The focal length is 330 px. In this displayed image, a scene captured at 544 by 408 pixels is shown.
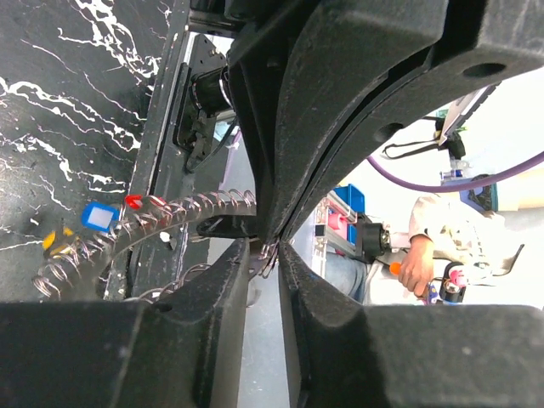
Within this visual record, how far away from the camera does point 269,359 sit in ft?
2.097

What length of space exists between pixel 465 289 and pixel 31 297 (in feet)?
2.913

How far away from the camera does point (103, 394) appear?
0.029m

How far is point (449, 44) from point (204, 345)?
0.073 m

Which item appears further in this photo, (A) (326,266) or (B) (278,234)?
(A) (326,266)

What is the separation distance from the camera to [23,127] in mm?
309

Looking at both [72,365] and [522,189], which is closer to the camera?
[72,365]

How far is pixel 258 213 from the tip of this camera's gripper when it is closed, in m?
0.015

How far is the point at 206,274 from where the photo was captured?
0.100 m

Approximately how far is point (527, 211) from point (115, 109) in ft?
8.893

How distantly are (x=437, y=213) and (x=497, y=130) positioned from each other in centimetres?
205.3

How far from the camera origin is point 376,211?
2466 mm

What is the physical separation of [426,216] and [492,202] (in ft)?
5.102

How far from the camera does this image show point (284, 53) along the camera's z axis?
3.98 inches

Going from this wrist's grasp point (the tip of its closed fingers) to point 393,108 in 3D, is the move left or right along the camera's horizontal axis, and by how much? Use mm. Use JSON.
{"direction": "right", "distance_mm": 36}

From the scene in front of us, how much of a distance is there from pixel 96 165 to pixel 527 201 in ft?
8.322

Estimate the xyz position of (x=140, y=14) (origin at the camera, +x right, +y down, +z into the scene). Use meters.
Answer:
(-0.165, -0.254, 0.434)

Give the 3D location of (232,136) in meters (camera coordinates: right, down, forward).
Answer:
(-0.058, -0.123, 0.585)

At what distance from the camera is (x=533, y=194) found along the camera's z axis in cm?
206.3

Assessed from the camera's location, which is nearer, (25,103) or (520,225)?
(25,103)

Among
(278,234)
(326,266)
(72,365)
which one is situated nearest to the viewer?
(72,365)

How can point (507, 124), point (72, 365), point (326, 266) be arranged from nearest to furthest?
point (72, 365)
point (326, 266)
point (507, 124)

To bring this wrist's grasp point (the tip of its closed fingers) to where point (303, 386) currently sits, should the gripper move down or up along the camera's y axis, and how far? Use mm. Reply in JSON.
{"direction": "down", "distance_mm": 19}

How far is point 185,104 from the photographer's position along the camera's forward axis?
48.5cm

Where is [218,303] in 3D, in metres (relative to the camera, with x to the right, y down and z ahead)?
(-0.011, 0.023, 0.078)

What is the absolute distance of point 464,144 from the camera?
256.1 centimetres

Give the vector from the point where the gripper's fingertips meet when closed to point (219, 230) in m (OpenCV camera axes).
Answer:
(-0.024, -0.005, 0.036)
